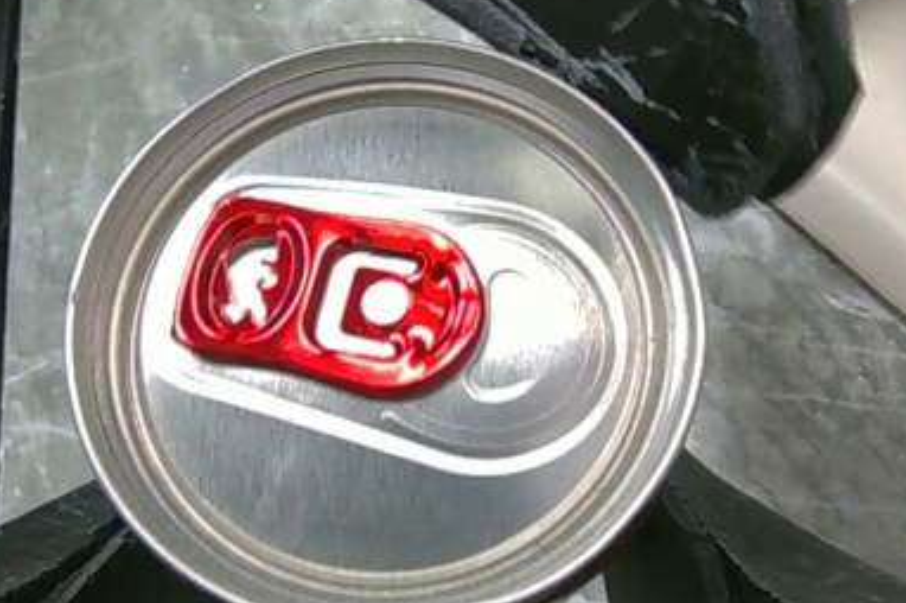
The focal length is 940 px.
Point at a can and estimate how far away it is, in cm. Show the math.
Pixel: (385, 316)
Opposite edges: (67, 343), (703, 343)
Apparent span = 703 − 67 = 636 px
Actual span ≈ 5.7 cm
Depth = focal length × actual span ÷ apparent span = 940 × 5.7 ÷ 636 = 8.4 cm
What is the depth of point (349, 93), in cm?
9.4
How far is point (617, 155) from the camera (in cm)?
8.5
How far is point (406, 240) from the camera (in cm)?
8.7
